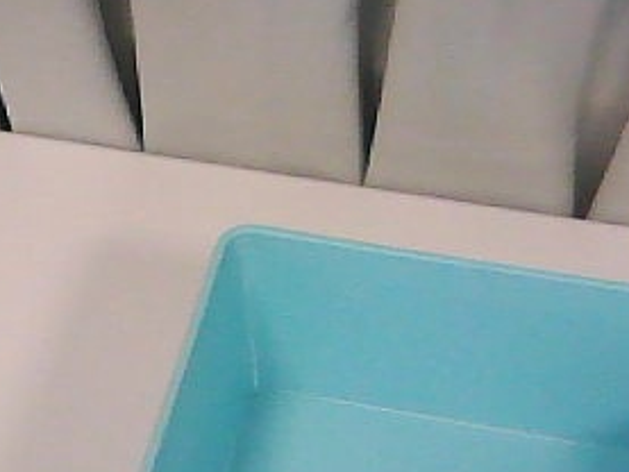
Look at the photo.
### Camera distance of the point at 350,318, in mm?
About 463 millimeters

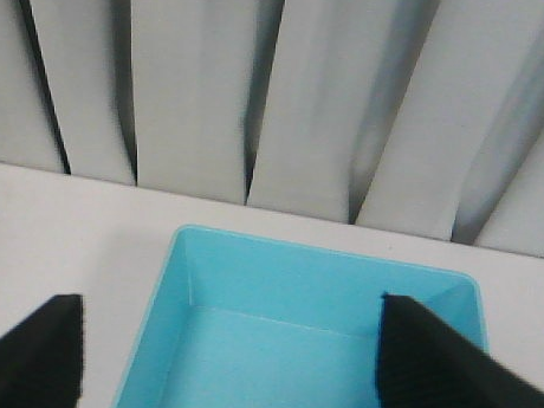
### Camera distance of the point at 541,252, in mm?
About 617 millimeters

